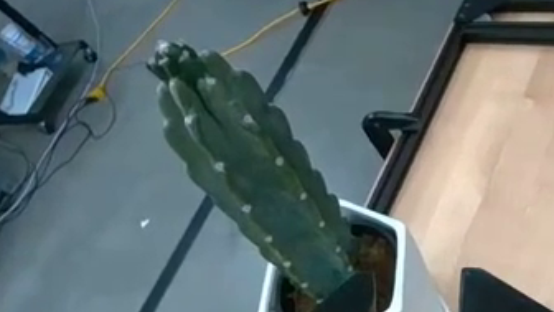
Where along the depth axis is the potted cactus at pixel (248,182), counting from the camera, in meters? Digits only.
0.313

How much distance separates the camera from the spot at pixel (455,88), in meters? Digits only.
0.664

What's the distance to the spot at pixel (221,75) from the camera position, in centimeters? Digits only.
29.5

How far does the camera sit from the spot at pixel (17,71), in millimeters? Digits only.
3548

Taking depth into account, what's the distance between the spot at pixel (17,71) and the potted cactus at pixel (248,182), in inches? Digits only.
142.3

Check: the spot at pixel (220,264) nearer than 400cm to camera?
yes

